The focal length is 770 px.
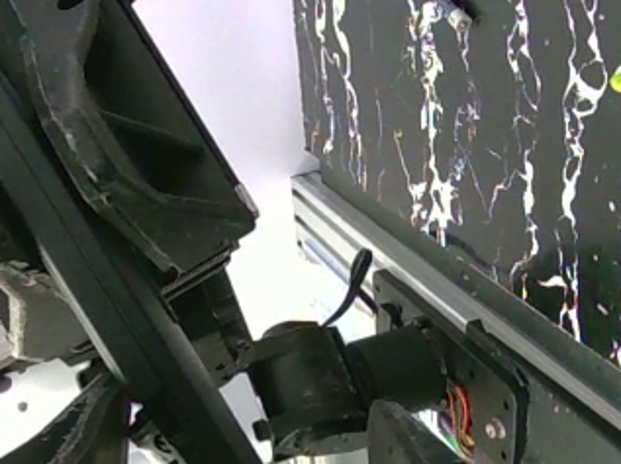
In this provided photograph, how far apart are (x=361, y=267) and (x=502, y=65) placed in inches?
9.09

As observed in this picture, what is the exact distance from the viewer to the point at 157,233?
14.3 cm

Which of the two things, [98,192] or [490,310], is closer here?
[98,192]

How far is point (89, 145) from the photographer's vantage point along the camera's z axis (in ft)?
0.372

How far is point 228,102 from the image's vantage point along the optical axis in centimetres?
74.9

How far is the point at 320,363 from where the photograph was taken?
19.57 inches

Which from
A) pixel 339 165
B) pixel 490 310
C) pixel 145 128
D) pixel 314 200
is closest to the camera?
pixel 145 128

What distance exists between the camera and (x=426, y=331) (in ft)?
1.795

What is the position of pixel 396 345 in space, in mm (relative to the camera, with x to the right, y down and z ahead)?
(60, 79, 533)

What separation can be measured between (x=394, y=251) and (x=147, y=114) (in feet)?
1.410

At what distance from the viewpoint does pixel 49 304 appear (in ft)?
0.473

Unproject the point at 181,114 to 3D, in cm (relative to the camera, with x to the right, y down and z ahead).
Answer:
(-3.2, -2.9, 19.4)

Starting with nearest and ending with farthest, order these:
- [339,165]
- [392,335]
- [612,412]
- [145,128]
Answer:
[145,128] < [612,412] < [392,335] < [339,165]

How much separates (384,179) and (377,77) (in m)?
0.075

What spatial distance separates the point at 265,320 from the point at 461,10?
1.637 ft

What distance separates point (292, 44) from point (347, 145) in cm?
15.0

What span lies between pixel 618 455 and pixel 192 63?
502 millimetres

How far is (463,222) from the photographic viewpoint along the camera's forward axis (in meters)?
0.498

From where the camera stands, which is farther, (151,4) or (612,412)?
(151,4)

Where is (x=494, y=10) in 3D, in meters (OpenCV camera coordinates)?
(0.096, -0.115, 0.421)

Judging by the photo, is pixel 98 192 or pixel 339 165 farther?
pixel 339 165

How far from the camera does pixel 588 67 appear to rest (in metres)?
0.363

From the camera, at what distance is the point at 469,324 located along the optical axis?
51.4 cm
